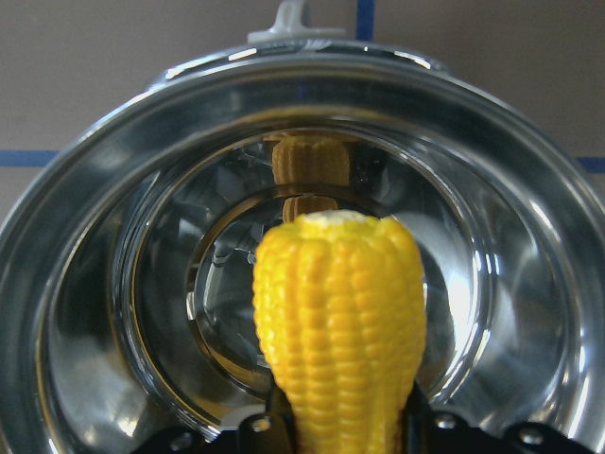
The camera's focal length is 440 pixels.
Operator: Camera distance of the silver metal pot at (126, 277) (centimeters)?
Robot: approximately 21.7 centimetres
